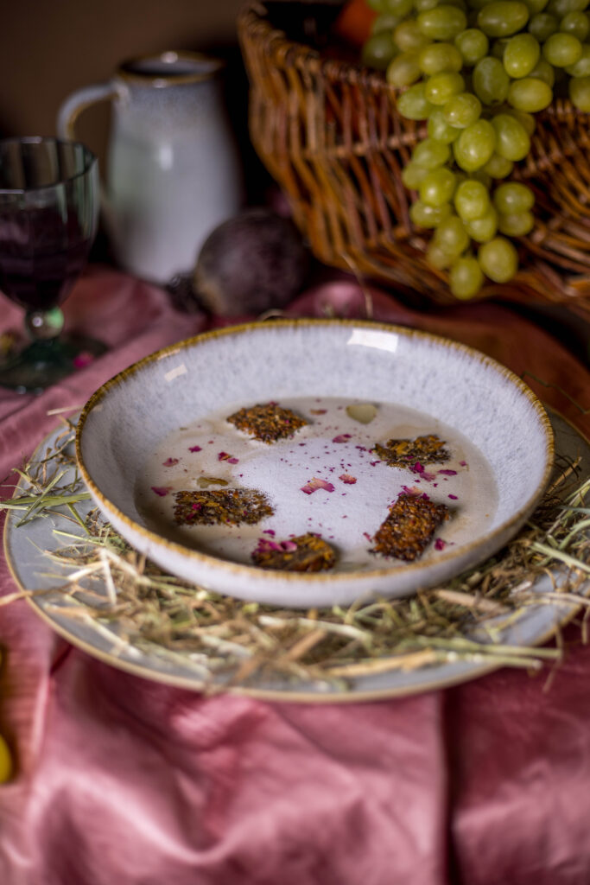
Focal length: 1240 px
the white ceramic pitcher camera distance: 86.9 cm
the white ceramic pitcher width: 12.6 cm
the bowl rim near column 316, row 576 span: 22.1 cm
the beetroot - width: 7.9 cm
estimated depth of the bowl rim near column 316, row 576: 54.4 cm
the white speckled bowl near column 295, row 376 depth value: 72.3 cm
